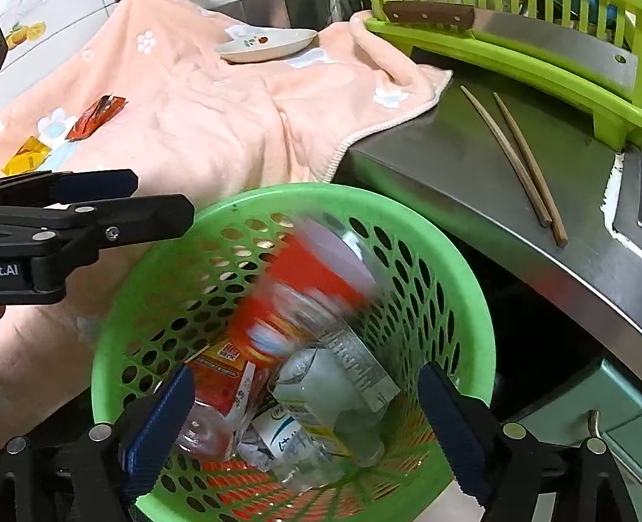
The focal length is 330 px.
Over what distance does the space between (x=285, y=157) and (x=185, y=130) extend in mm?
119

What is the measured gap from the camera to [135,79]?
467mm

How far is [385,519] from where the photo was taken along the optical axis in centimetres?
11.5

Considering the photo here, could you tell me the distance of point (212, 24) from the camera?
1.627ft

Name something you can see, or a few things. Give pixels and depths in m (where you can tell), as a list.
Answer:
- red wrapper (95,118): 0.417 m
- clear bottle (336,391)
- yellow wrapper (26,155)
- steel worktop (463,168): 0.219 m

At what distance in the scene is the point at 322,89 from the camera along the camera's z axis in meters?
0.320

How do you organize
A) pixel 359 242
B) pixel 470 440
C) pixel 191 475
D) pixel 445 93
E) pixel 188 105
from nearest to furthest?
pixel 470 440 < pixel 191 475 < pixel 359 242 < pixel 445 93 < pixel 188 105

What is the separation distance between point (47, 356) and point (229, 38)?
62.1 centimetres

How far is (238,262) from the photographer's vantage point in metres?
0.307

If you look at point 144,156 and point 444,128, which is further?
point 144,156

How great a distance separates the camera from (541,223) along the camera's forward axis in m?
0.174

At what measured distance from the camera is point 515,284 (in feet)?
0.671

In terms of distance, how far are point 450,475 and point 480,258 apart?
146mm

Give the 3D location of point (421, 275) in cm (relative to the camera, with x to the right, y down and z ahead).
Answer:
(7.5, 1.0, 23.5)

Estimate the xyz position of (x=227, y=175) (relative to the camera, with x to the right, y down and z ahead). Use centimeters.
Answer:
(-8.0, -7.4, 26.6)

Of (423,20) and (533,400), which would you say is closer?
(533,400)

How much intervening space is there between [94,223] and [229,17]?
77.2 centimetres

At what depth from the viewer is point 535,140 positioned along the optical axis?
23.5 cm
